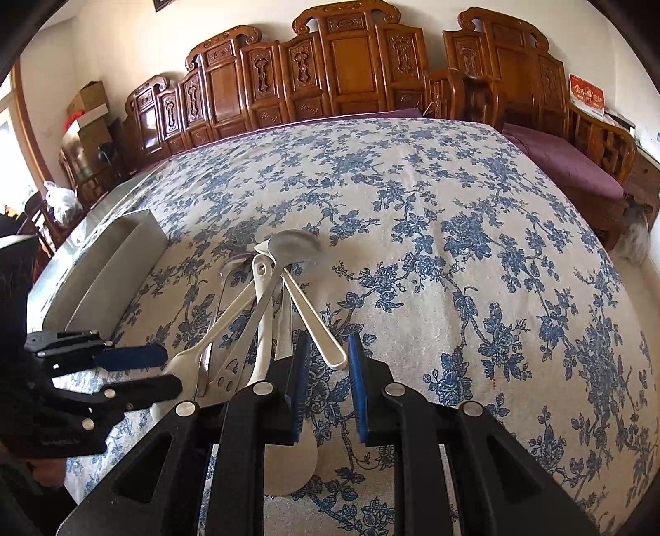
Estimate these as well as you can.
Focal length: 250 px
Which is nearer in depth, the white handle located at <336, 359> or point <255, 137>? white handle located at <336, 359>
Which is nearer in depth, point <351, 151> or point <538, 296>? point <538, 296>
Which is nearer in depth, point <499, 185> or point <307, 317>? point <307, 317>
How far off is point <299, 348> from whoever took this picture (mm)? 105
